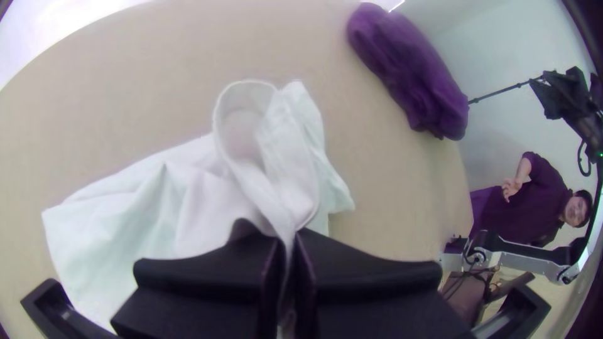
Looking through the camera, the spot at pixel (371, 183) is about 305 millimetres away.
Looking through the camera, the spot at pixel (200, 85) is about 217 millimetres away.
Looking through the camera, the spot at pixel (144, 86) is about 188 millimetres away.
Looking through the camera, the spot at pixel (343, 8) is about 367 millimetres away.
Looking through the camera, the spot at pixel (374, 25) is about 288 millimetres away.
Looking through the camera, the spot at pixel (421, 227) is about 356 millimetres away.
